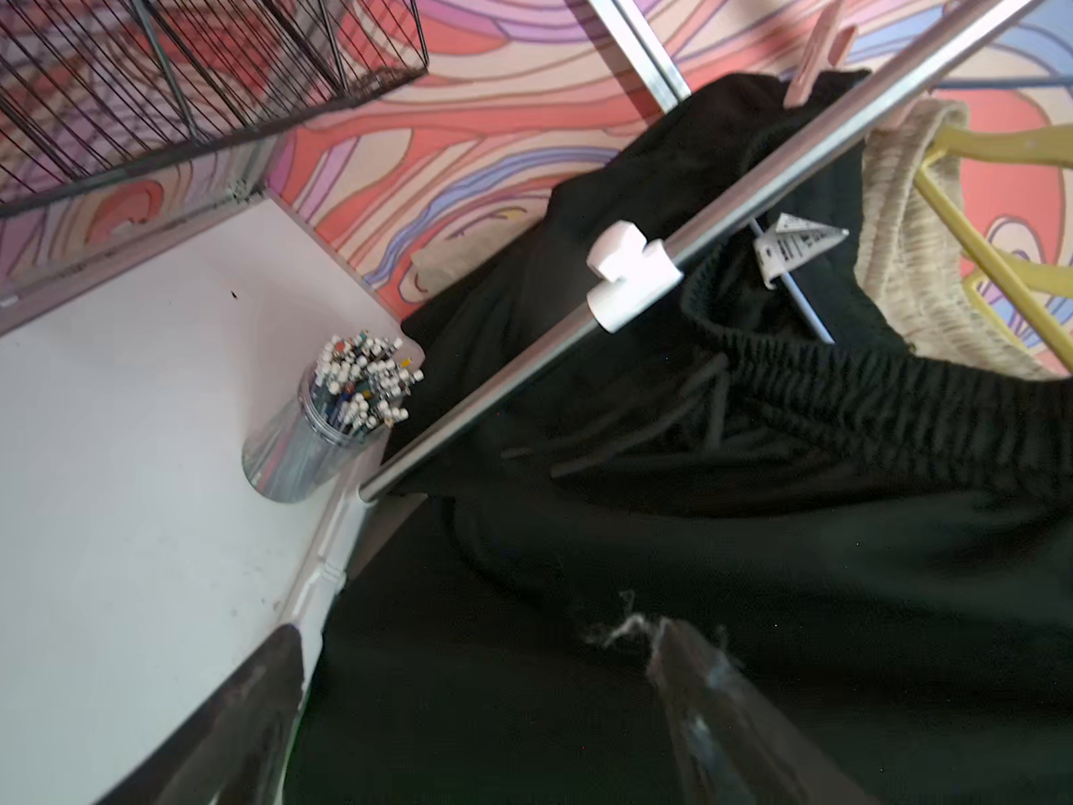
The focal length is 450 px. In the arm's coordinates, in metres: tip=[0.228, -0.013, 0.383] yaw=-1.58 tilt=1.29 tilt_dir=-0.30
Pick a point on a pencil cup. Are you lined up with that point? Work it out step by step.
Pencil cup: at (297, 454)
Spot straight below the gripper: (99, 756)
Error right in the image ≈ 0.039 m
Error up in the image ≈ 0.195 m
Image right, in the arm's axes = (cos(yaw), sin(yaw)) = (cos(-1.58), sin(-1.58)) = (-0.009, -1.000)
Image up, in the arm's axes = (-sin(yaw), cos(yaw)) = (1.000, -0.009)
Move = error right × image right + error up × image up = 0.039 × (-0.009, -1.000) + 0.195 × (1.000, -0.009) = (0.195, -0.041) m
Goal = tip + move = (0.228, -0.013) + (0.195, -0.041) = (0.423, -0.054) m
Distance to move = √(0.195² + (-0.041)²) = 0.199 m
Lined up (within 0.02 m)? 0.199 ≥ 0.02, so no
